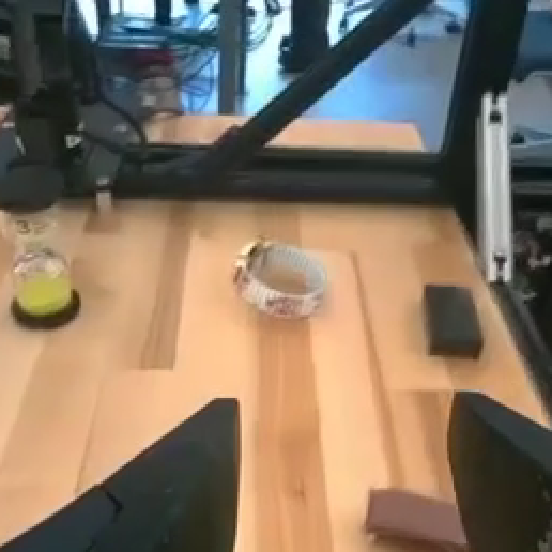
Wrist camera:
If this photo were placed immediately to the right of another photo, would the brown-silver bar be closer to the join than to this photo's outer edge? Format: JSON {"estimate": "no"}
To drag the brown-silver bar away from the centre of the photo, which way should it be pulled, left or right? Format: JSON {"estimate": "right"}
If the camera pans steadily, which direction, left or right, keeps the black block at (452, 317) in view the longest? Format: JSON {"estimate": "right"}
